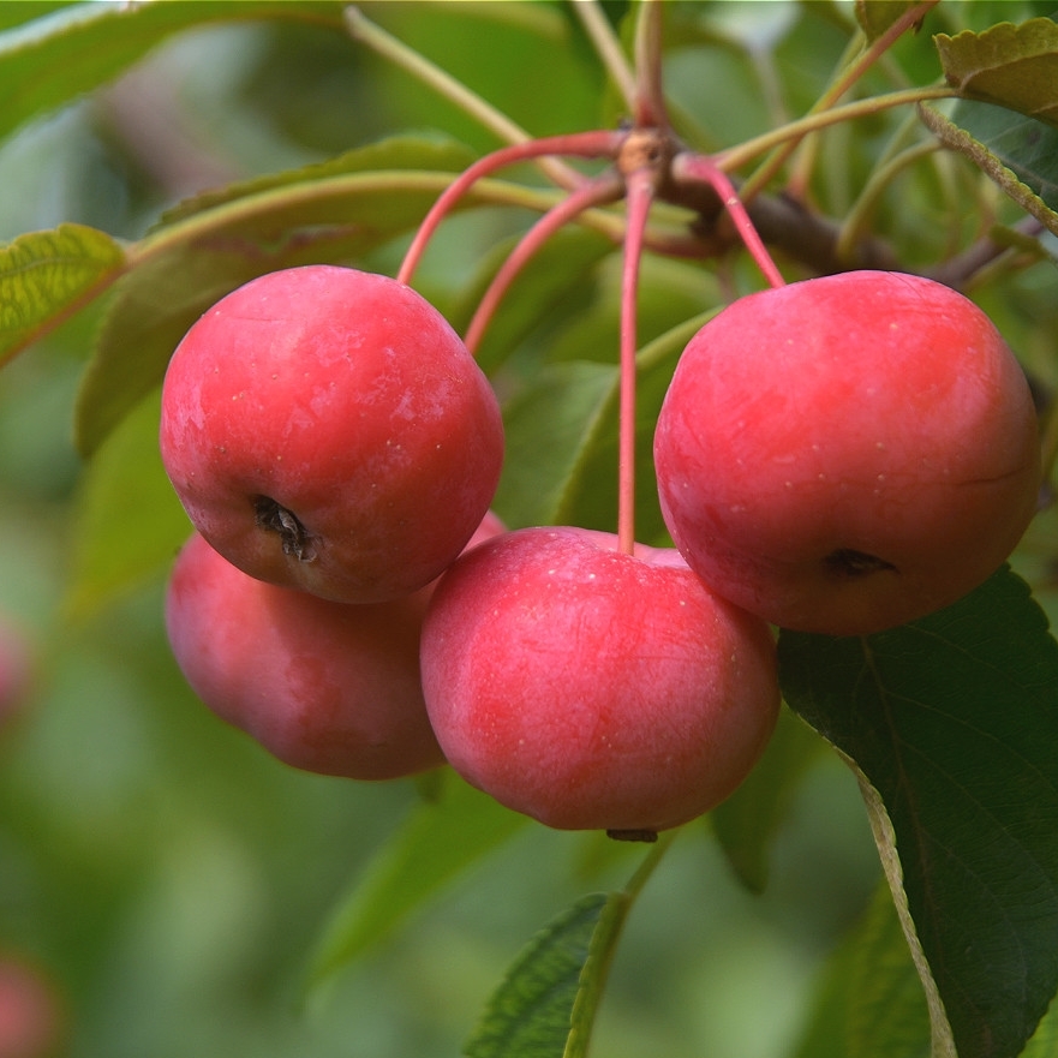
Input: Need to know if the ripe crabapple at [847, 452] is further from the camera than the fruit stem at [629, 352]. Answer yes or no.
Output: No
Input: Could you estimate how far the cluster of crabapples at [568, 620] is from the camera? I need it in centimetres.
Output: 14.4
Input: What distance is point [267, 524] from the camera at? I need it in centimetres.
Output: 15.0
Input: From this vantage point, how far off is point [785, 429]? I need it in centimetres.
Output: 13.2
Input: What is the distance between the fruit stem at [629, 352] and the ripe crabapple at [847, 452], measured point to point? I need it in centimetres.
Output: 3.1
